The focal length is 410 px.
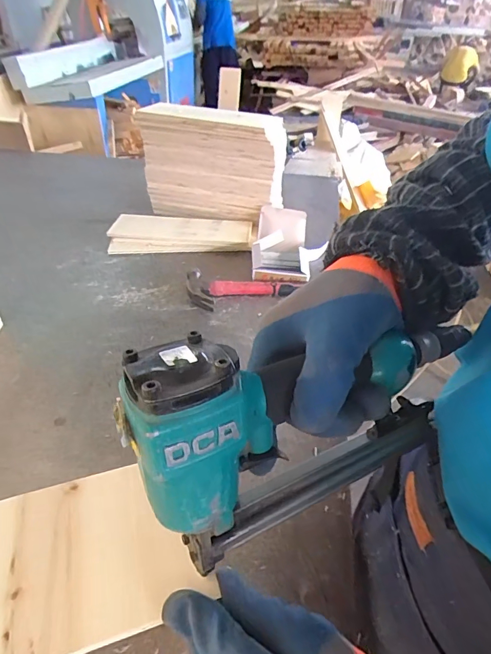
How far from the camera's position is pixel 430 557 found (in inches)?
13.23

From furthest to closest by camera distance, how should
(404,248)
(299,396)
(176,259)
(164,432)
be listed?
(176,259) > (404,248) > (299,396) > (164,432)

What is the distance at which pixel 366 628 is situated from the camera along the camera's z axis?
46.7 cm

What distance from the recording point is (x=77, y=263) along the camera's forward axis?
3.091 feet

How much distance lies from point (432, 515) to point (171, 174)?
988 mm

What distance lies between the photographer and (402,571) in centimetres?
38.2

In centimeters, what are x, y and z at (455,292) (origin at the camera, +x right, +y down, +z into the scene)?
(14.7, -2.4, 28.6)

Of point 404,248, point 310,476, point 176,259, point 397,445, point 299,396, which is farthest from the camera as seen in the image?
point 176,259

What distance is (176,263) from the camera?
3.138 feet

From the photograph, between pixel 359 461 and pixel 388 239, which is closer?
pixel 388 239

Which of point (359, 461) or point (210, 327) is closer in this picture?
point (359, 461)

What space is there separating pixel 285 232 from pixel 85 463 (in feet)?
2.29

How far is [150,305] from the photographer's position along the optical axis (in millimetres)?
819

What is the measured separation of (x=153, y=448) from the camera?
188 mm

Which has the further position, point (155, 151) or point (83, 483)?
point (155, 151)

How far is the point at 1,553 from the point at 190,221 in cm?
89.4

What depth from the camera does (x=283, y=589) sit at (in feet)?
1.47

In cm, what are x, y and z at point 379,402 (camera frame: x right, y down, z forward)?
(8.5, 4.8, 26.0)

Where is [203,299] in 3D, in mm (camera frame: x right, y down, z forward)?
(-84, -55, 815)

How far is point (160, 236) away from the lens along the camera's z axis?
3.298 feet

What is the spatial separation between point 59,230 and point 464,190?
3.323 feet

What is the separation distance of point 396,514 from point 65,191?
1198 mm

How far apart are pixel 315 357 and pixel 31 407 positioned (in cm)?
54.0
